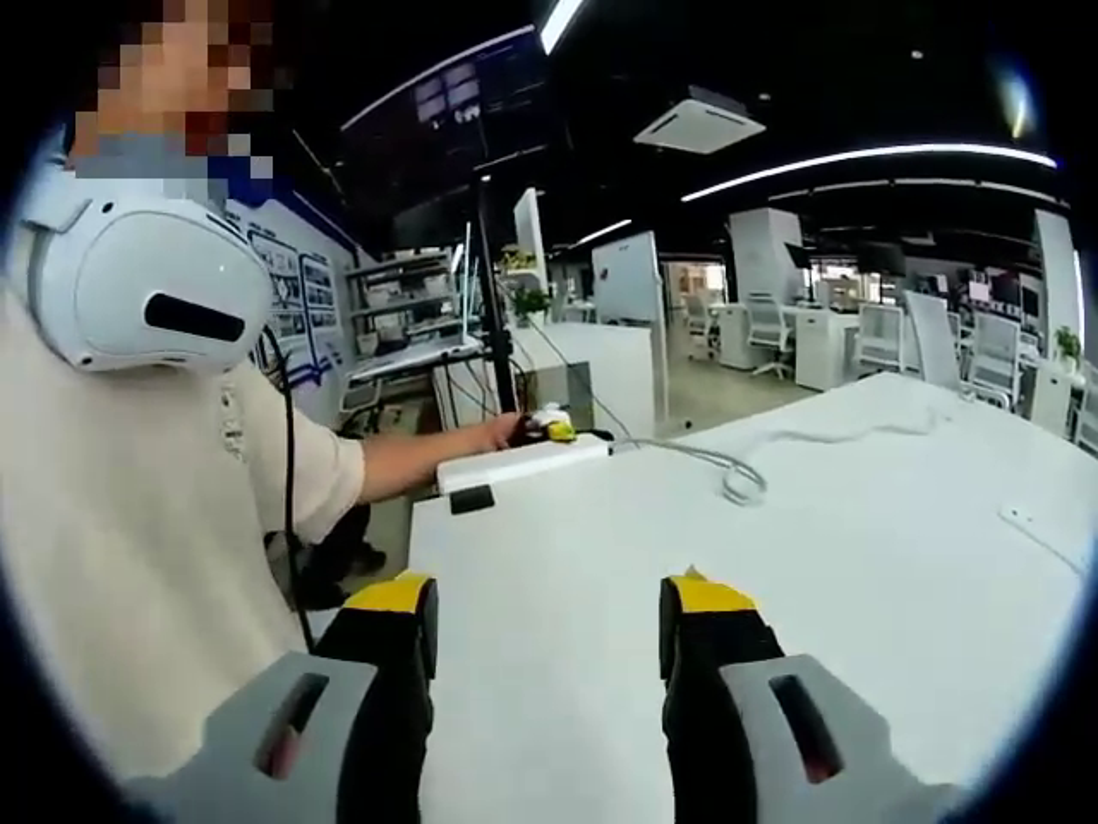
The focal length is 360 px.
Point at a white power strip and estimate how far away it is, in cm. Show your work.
Position in the image: (508, 464)
Edges: (438, 479), (607, 446)
Size in pixels = √((607 - 438)² + (479 - 446)²) = 172 px
Real size ≈ 22.5 cm
Depth = focal length · real size / size in pixels = 360 · 22.5 / 172 = 47.1 cm
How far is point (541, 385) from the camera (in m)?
2.21
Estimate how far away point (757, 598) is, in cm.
20.8
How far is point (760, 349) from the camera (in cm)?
368.2
